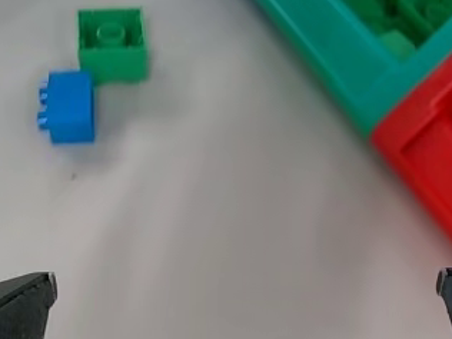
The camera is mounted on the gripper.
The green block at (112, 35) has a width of 3.2 cm.
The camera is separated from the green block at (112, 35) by 27.1 cm.
